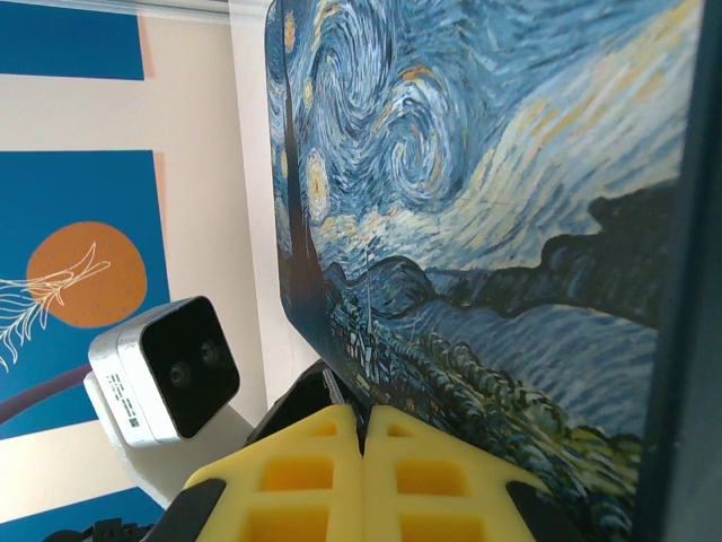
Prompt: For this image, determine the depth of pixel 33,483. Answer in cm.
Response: Around 66.4 cm.

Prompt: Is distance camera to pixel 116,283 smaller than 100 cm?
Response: Yes

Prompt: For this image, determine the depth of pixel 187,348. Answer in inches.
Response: It's roughly 6.5 in from the lens.

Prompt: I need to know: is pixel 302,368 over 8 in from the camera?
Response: Yes

